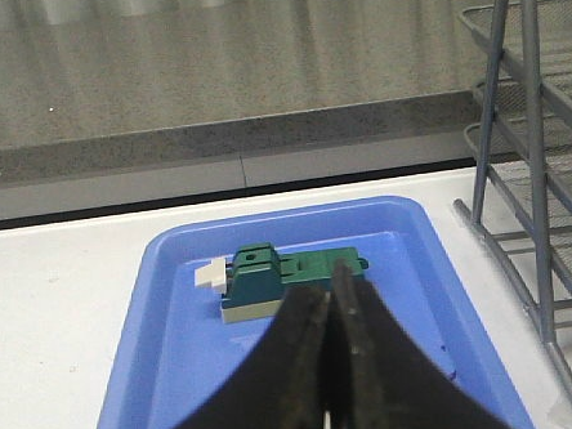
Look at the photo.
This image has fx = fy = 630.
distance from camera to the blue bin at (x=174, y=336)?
0.53 m

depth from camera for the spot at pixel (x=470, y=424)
0.07 m

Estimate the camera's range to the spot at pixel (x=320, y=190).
0.72 m

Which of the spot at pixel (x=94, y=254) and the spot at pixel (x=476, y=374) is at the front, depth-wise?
the spot at pixel (x=476, y=374)

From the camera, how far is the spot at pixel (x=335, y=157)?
0.71 m

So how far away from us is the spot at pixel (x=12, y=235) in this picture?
0.72 m

